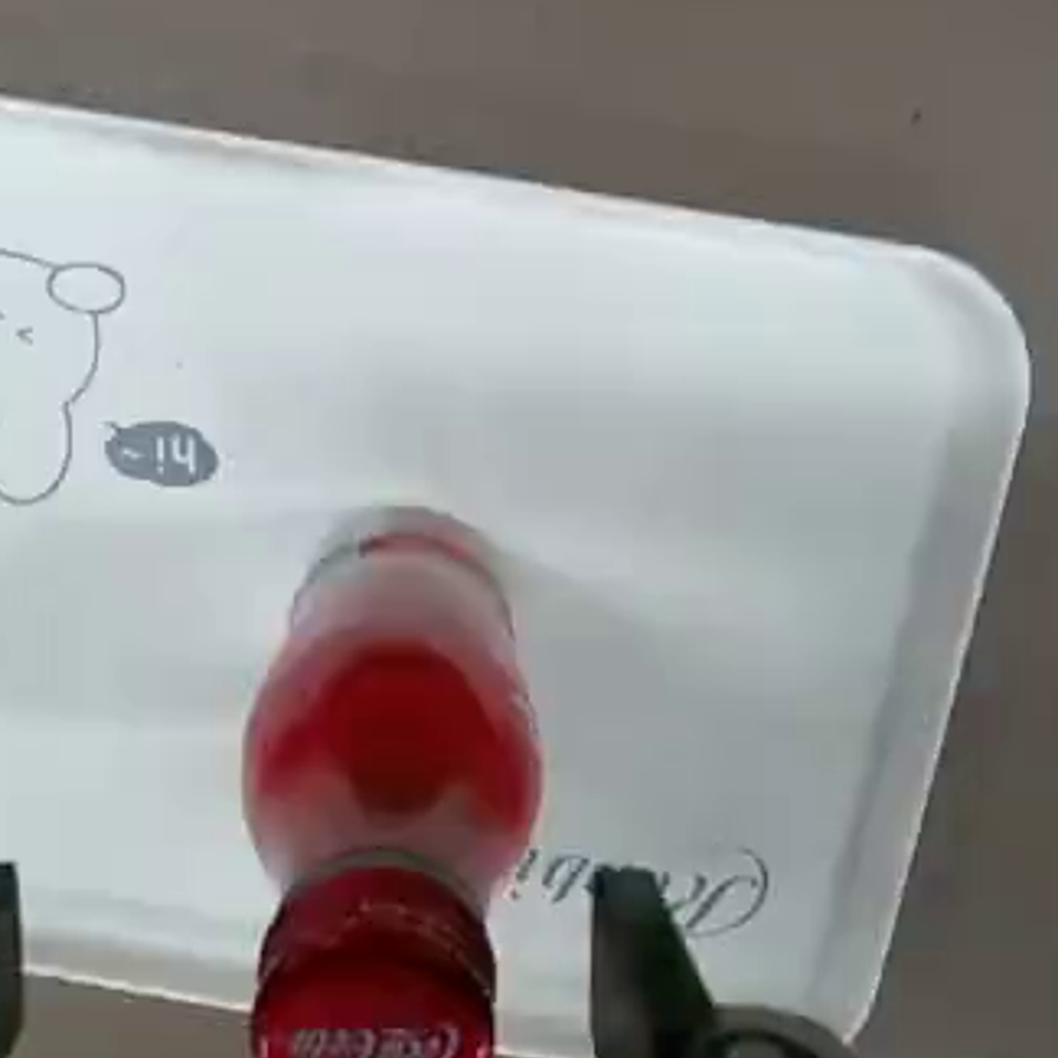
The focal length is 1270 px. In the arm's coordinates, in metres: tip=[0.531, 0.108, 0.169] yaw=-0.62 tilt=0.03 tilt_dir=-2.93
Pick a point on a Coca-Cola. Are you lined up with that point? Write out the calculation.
Coca-Cola: pixel (390, 742)
Spot straight below the gripper: (310, 908)
Gap right in the image ≈ 0.009 m
Gap up in the image ≈ 0.009 m
Image right, in the arm's axes = (cos(yaw), sin(yaw)) = (cos(-0.62), sin(-0.62)) = (0.814, -0.581)
Image up, in the arm's axes = (-sin(yaw), cos(yaw)) = (0.581, 0.814)
Move = gap right × image right + gap up × image up = 0.009 × (0.814, -0.581) + 0.009 × (0.581, 0.814) = (0.013, 0.002) m
New position = tip + move = (0.531, 0.108) + (0.013, 0.002) = (0.544, 0.110) m
Distance to move = √(0.013² + 0.002²) = 0.013 m
Lined up (within 0.02 m)? 0.013 < 0.02, so yes
